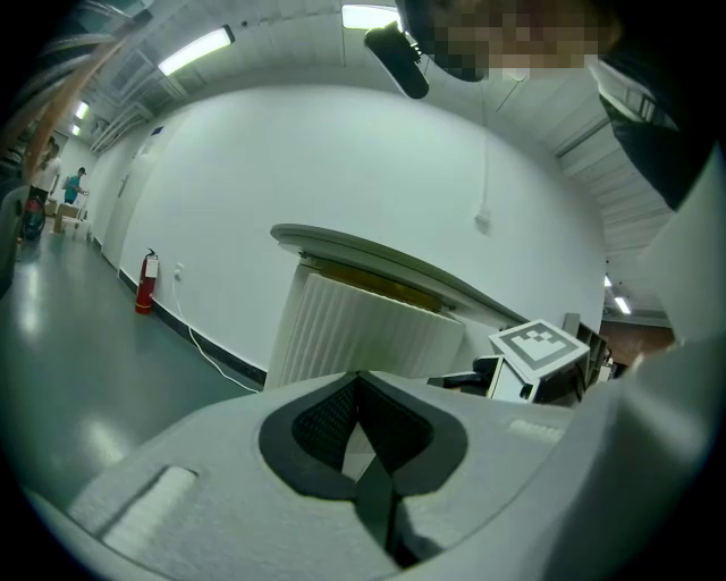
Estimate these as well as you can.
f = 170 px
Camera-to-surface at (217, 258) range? 0.865 m
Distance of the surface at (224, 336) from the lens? 0.866 m
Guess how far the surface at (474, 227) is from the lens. 0.847 m
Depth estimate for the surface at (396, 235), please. 0.846 m
